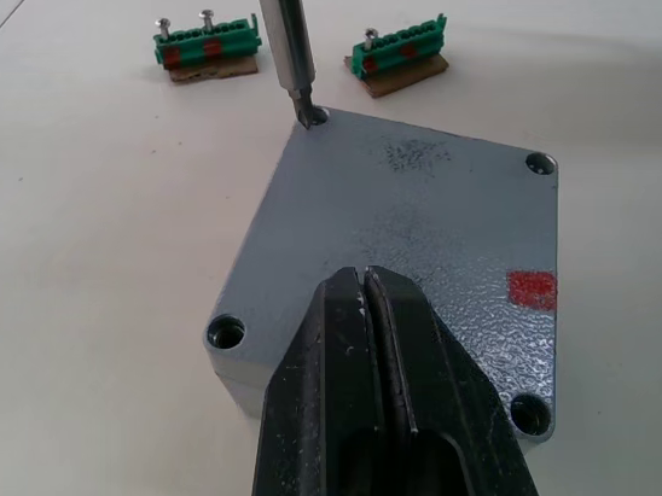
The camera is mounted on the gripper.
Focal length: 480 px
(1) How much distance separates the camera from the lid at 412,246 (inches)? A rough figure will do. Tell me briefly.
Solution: Around 4 inches.
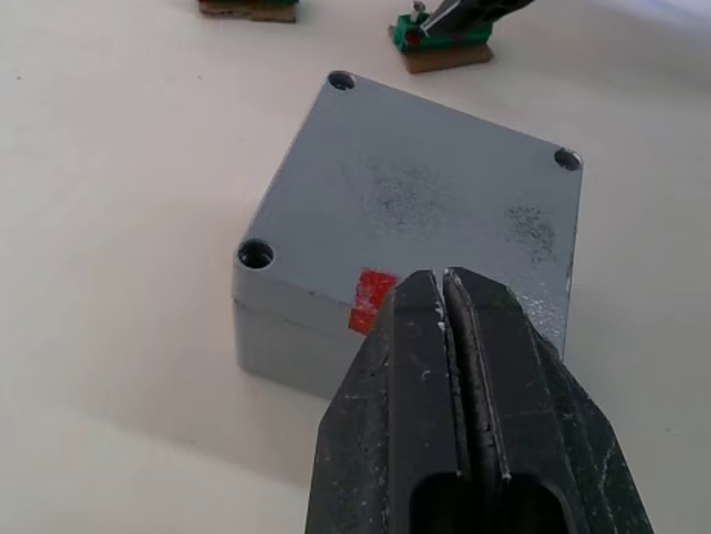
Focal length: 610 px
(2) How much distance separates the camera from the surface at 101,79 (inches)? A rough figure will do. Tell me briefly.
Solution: Around 9 inches.
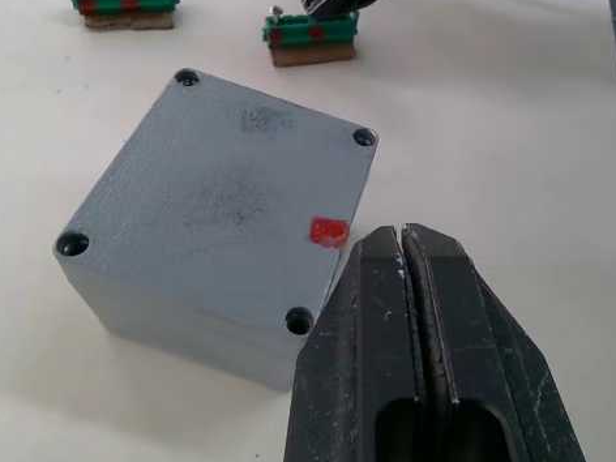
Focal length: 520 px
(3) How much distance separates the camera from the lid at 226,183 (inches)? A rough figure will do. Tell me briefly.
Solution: Around 6 inches.
